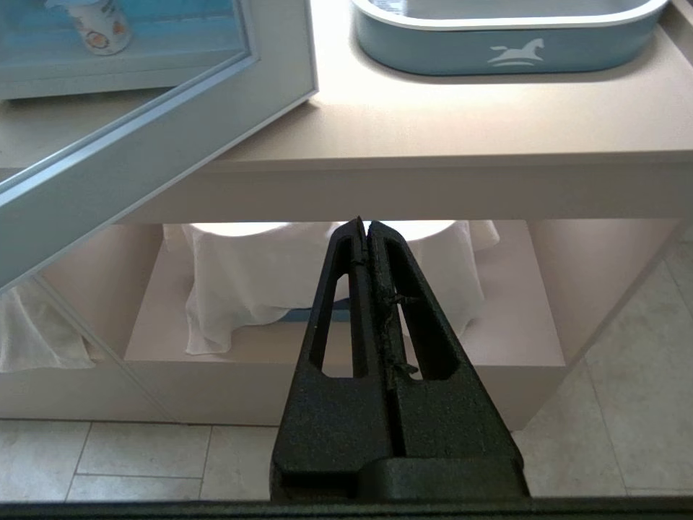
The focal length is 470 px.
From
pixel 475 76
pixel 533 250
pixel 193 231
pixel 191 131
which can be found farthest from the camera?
pixel 533 250

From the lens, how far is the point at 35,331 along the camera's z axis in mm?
838

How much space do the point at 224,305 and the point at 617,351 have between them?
107.8cm

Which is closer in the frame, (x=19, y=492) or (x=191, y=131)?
(x=191, y=131)

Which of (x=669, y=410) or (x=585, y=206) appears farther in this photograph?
(x=669, y=410)

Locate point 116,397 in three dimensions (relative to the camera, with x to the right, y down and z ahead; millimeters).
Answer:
(-511, 306, 1024)

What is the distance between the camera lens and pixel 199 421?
1.143m

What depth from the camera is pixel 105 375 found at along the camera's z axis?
92.3 cm

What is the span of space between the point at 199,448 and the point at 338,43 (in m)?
0.999

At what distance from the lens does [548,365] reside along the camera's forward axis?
2.774 feet

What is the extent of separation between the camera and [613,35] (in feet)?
1.594

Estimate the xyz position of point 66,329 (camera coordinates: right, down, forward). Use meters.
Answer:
(-0.521, 0.130, 0.854)

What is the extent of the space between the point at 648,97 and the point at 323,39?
358mm

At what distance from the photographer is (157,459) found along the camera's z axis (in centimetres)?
114.0

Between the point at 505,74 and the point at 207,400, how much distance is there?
86.2cm

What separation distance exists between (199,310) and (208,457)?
506mm

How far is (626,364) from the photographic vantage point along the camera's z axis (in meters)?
1.284

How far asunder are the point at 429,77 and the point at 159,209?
0.328 metres

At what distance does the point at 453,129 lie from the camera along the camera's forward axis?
465 millimetres

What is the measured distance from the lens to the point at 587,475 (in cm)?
111.6

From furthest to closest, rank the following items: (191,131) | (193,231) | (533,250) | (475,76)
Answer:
(533,250)
(193,231)
(475,76)
(191,131)

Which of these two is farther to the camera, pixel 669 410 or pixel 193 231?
pixel 669 410

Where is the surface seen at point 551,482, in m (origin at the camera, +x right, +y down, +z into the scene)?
(0.477, 0.517, 1.109)
